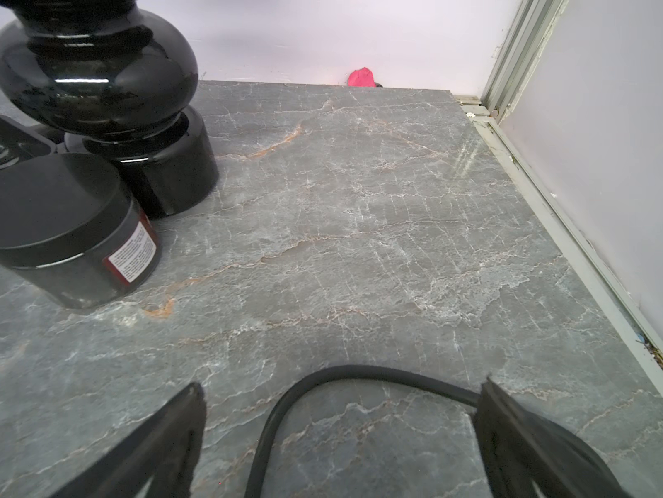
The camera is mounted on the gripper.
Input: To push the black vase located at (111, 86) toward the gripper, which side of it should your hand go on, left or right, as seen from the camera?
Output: Left.
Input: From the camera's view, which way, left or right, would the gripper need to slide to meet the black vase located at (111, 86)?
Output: Left.
